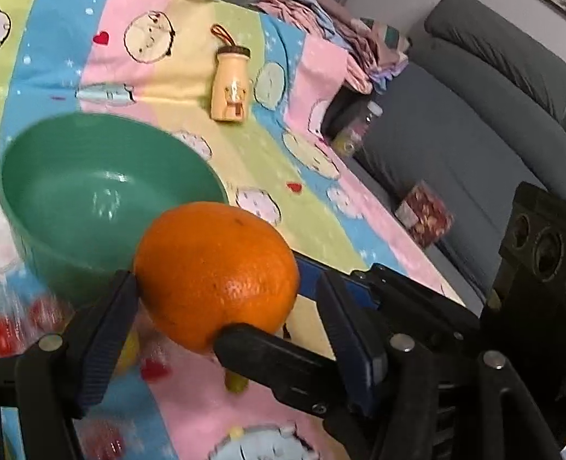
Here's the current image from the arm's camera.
Depth ordering question: the spot at (242, 168) in front of the spot at (305, 454) relative to the camera?
no
Identify whichever of the spot at (461, 297) and the spot at (5, 255) lies farther from the camera.
the spot at (461, 297)
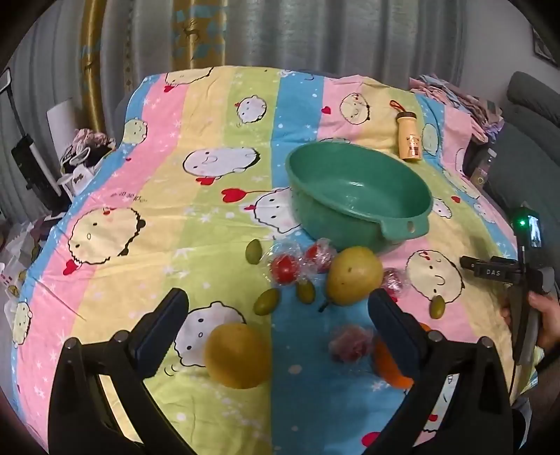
Depth ordering question: the spot at (337, 179) in front of the spot at (262, 271) relative to the camera?
no
Identify whichever of the spot at (393, 376) and the spot at (229, 159) lies farther from the camera.
the spot at (229, 159)
